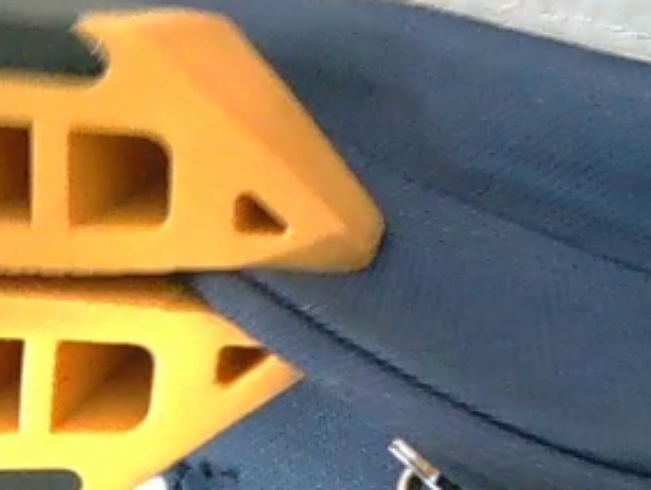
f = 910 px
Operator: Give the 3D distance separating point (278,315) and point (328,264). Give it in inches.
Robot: 0.4 inches
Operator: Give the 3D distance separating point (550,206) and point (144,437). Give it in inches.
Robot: 2.1 inches
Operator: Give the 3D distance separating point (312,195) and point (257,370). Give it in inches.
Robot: 0.8 inches
